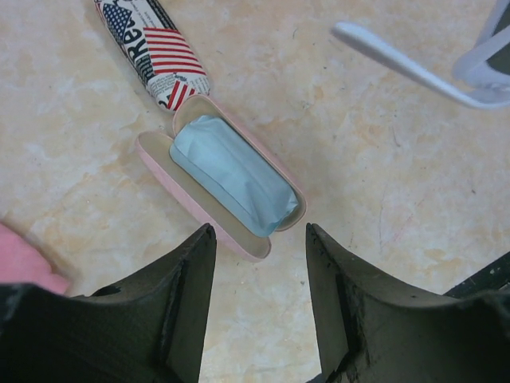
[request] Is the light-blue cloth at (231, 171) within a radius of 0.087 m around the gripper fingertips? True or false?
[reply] false
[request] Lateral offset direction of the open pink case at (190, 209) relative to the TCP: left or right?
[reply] left
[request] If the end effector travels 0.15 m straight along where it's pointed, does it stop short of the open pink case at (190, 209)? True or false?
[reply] false
